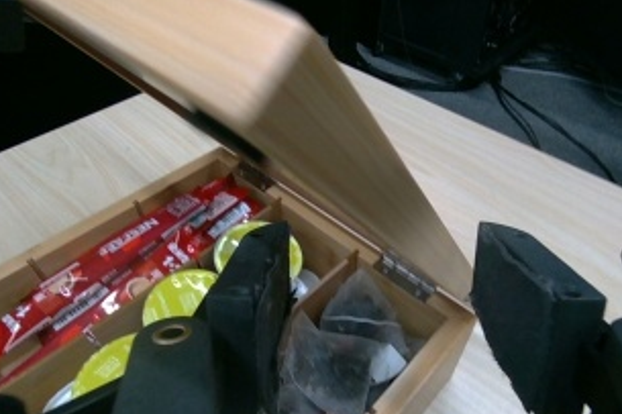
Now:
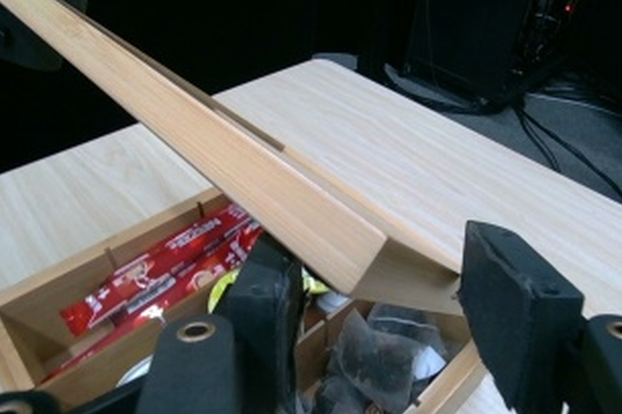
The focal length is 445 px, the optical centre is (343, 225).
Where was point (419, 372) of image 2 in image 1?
[377, 375]
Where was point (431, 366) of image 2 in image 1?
[390, 367]
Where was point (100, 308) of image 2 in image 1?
[19, 328]
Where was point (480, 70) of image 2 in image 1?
[453, 45]
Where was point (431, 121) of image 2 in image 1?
[396, 99]
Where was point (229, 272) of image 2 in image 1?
[168, 277]
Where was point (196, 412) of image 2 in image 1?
on the gripper
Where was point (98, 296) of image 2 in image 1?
[16, 315]
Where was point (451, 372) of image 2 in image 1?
[413, 371]
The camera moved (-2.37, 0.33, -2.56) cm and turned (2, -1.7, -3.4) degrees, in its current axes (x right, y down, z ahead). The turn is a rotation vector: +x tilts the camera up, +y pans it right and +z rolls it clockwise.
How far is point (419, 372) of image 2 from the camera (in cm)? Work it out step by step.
In image 1: (377, 375)
Lens distortion: small
Without the rotation = (377, 375) rotated by (-2, 1.7, 3.4) degrees = (381, 395)
Parallax in x = 381 − 419 = -38 px
Pixels from centre = 381 − 343 = 38 px
Depth = (focal length × move right − pixels from centre × move ahead) ÷ parallax = (445 × (-2.37) − 38 × (-2.56)) ÷ (-38) = (-1054.65 − (-97.28)) ÷ (-38) = -957.37 ÷ (-38) = 25.2 cm
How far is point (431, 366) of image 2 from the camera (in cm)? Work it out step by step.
In image 1: (390, 367)
Lens distortion: small
Without the rotation = (390, 367) rotated by (-2, 1.7, 3.4) degrees = (395, 388)
Parallax in x = 395 − 431 = -36 px
Pixels from centre = 395 − 343 = 52 px
Depth = (focal length × move right − pixels from centre × move ahead) ÷ parallax = (445 × (-2.37) − 52 × (-2.56)) ÷ (-36) = (-1054.65 − (-133.12)) ÷ (-36) = -921.53 ÷ (-36) = 25.6 cm
